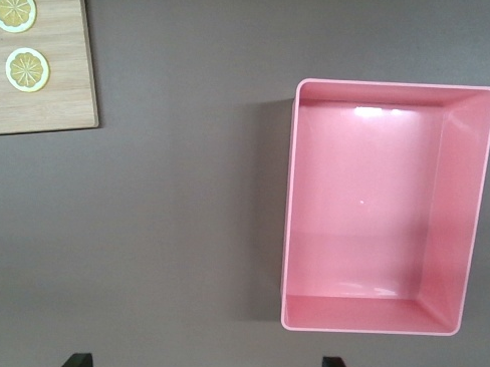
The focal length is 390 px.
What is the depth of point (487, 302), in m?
0.614
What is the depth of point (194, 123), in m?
0.565
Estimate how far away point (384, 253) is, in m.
0.600
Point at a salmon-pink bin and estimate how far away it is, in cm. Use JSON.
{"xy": [389, 157], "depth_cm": 57.1}
